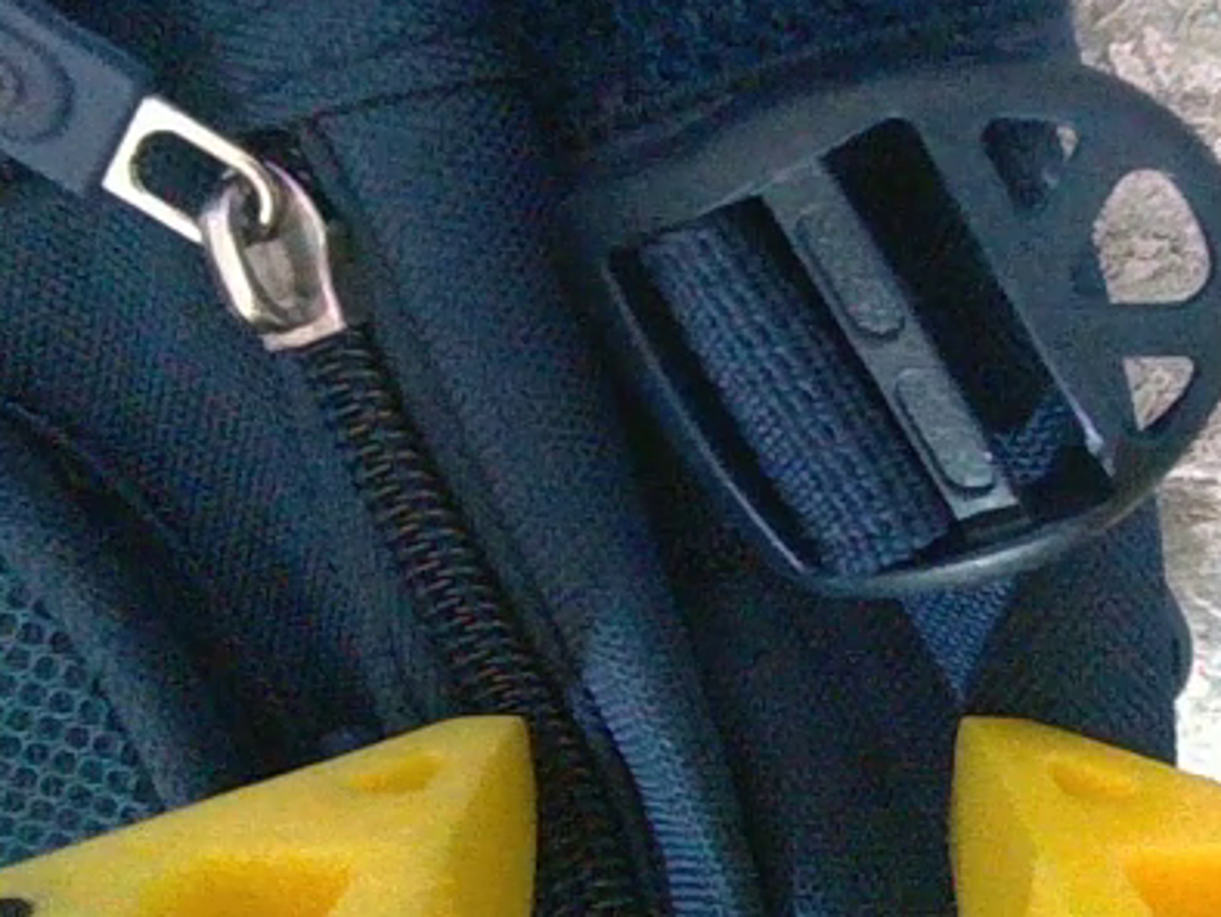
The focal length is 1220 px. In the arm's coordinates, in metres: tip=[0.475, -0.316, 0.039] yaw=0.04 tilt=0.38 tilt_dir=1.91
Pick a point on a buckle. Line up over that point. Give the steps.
Buckle: at (872, 156)
Spot straight below the gripper: (727, 779)
Offset right in the picture ≈ 0.011 m
Offset up in the picture ≈ 0.047 m
Picture right, in the arm's axes = (cos(yaw), sin(yaw)) = (cos(0.04), sin(0.04)) = (0.999, 0.040)
Picture up, in the arm's axes = (-sin(yaw), cos(yaw)) = (-0.040, 0.999)
Move = offset right · picture right + offset up · picture up = 0.011 · (0.999, 0.040) + 0.047 · (-0.040, 0.999) = (0.009, 0.047) m
Goal = tip + move = (0.475, -0.316) + (0.009, 0.047) = (0.484, -0.269) m
Distance to move = √(0.009² + 0.047²) = 0.048 m
Lined up already (within 0.02 m)? 0.048 ≥ 0.02, so no
